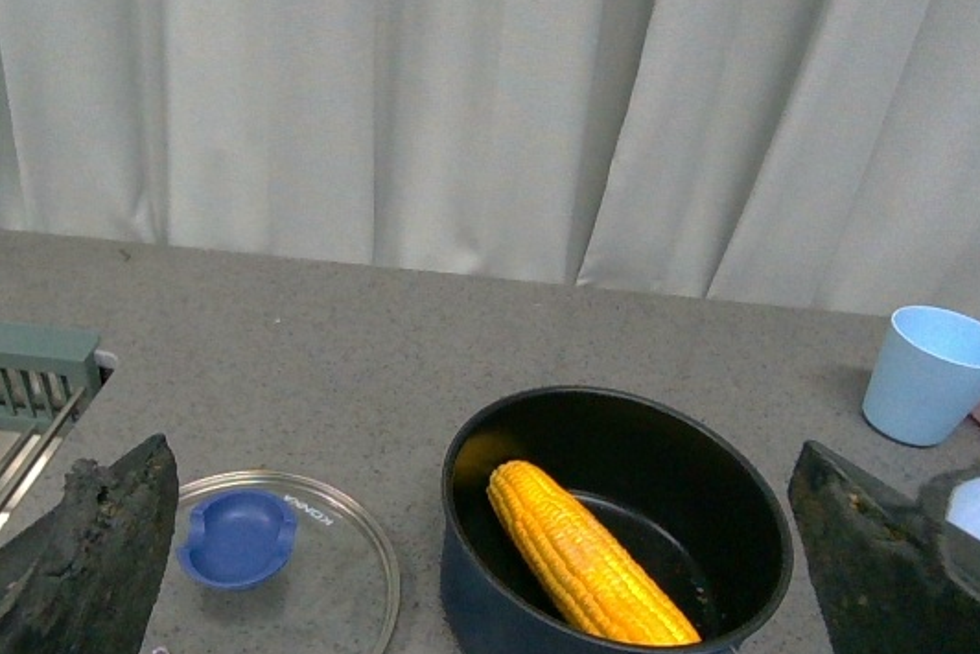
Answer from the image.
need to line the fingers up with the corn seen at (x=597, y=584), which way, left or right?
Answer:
right
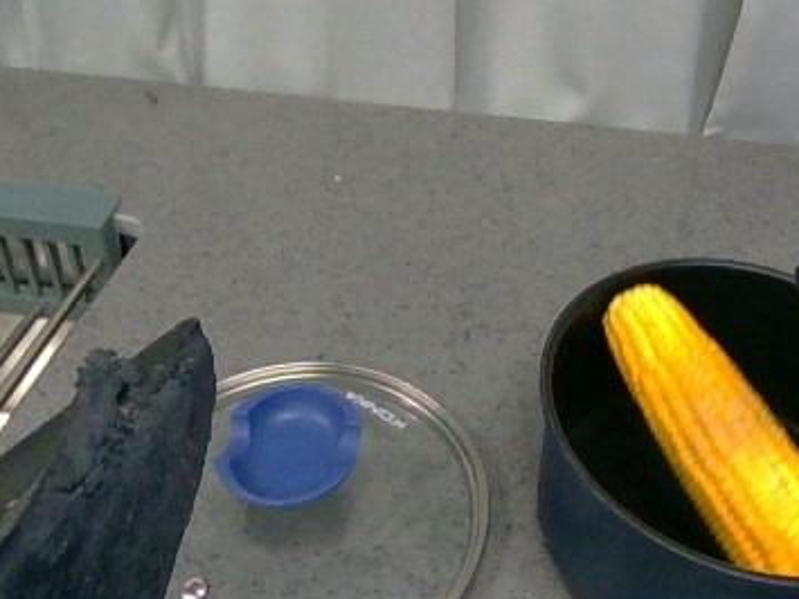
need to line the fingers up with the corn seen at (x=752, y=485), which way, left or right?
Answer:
right
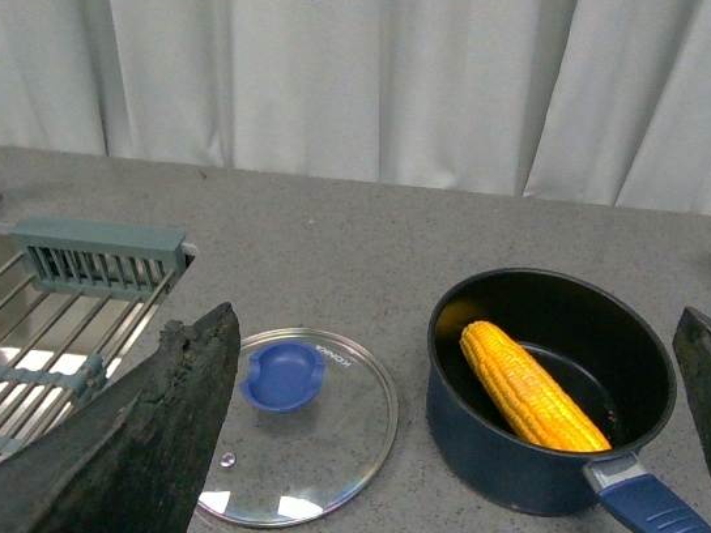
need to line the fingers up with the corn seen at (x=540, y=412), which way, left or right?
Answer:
right
